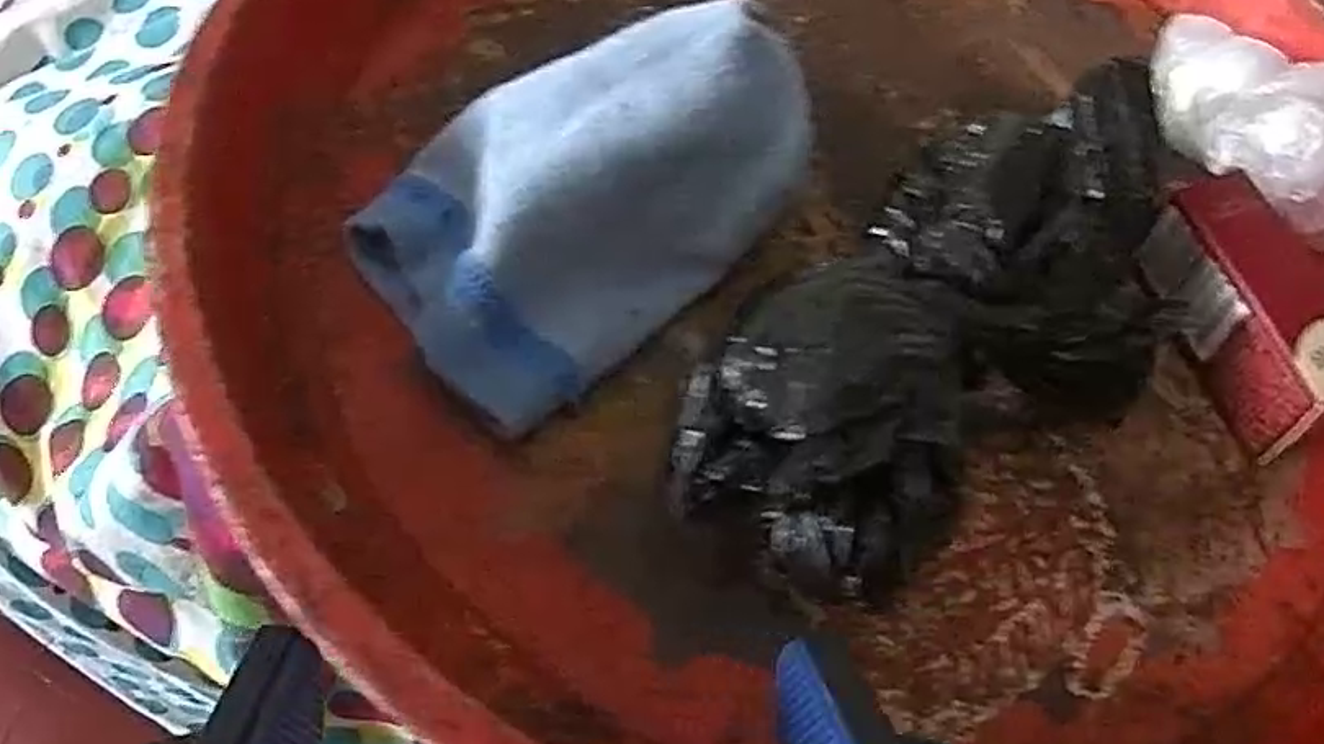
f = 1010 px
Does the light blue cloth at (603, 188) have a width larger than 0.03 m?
Yes.
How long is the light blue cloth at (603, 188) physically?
0.096 m.
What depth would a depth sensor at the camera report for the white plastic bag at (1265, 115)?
0.199 m.
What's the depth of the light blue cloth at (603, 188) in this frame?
0.191 m.
